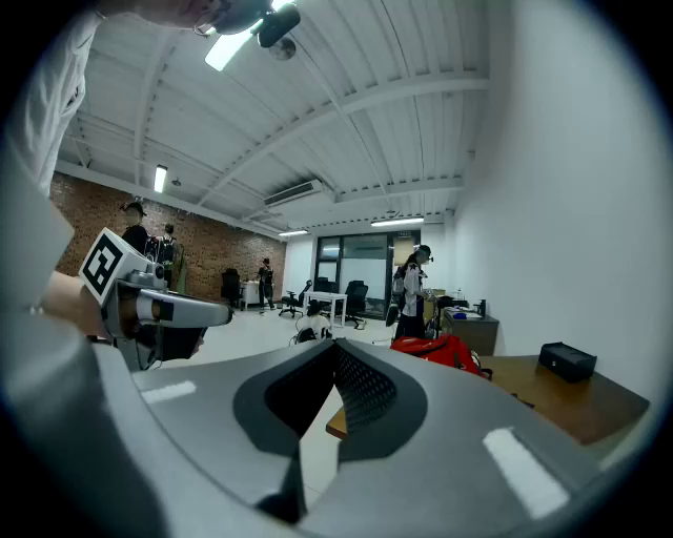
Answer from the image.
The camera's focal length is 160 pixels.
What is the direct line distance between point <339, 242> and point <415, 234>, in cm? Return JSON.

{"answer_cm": 227}

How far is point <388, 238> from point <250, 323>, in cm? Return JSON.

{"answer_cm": 418}

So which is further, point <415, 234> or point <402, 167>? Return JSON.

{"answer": "point <415, 234>"}

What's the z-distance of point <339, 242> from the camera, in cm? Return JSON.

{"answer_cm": 493}

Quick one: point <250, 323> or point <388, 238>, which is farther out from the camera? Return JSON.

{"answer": "point <388, 238>"}

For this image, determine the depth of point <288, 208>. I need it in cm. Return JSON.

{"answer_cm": 345}

